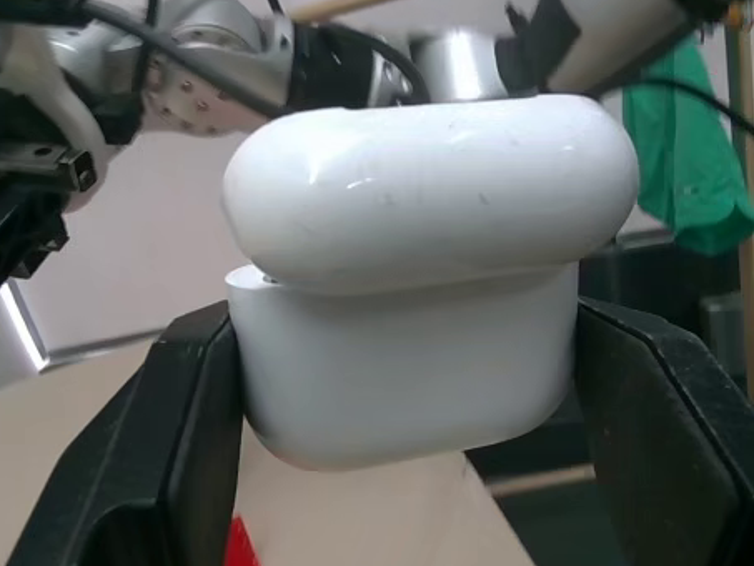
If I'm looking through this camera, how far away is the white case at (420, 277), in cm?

approx. 7.7cm

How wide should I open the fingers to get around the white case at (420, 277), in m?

approx. 0.047m

